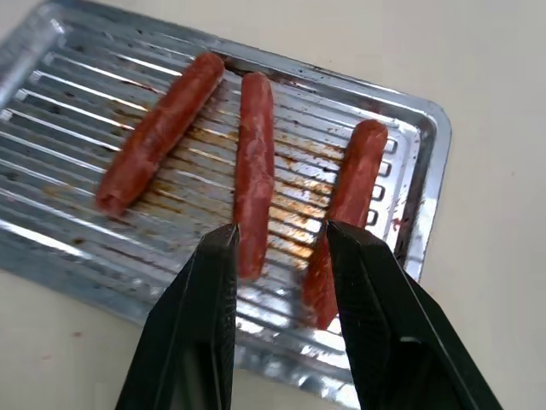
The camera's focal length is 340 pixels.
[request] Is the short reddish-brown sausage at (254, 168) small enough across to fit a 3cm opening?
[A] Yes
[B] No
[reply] A
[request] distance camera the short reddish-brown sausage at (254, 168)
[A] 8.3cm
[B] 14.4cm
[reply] B
